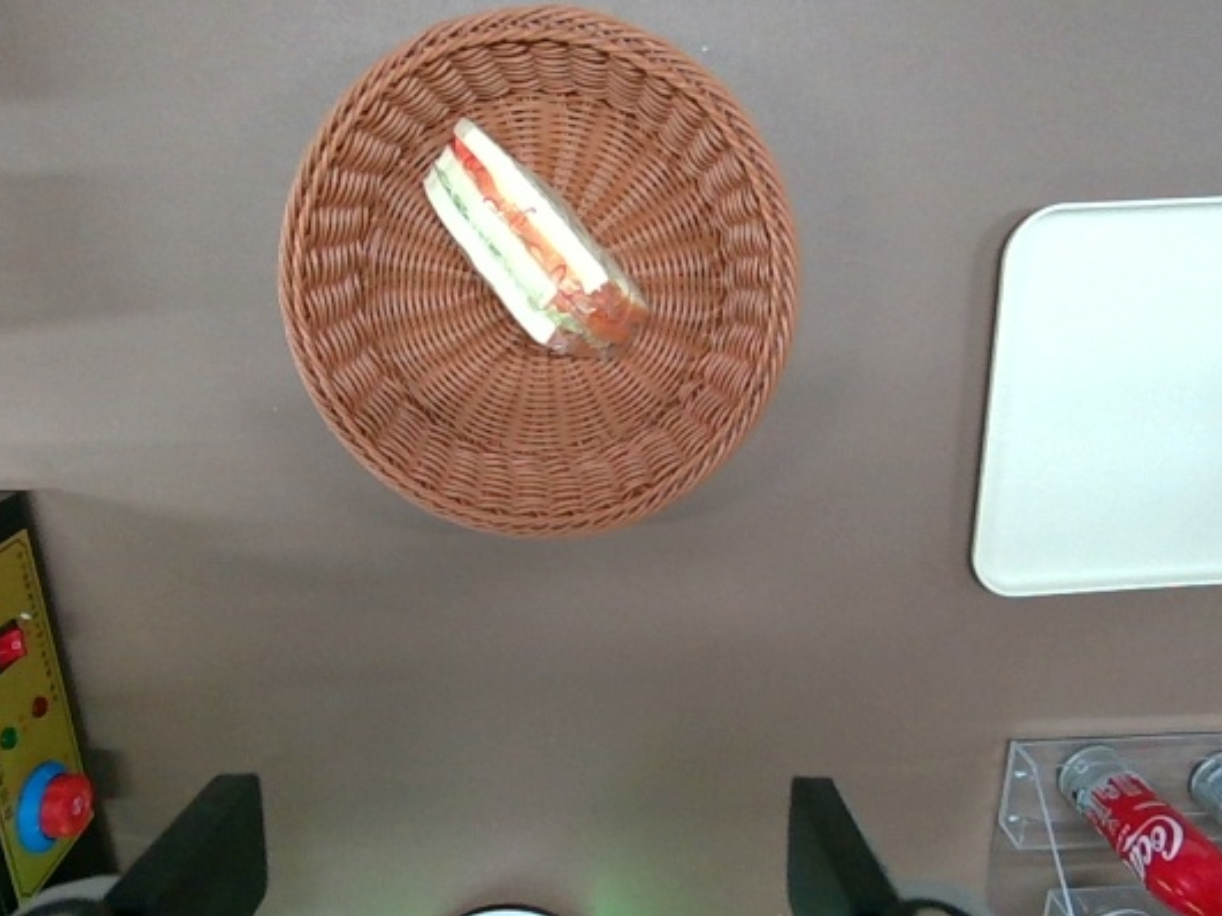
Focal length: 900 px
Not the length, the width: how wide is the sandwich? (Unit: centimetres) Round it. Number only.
5
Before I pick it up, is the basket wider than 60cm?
Nope.
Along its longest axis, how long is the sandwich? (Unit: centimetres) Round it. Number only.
14
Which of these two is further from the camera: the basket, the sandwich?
basket
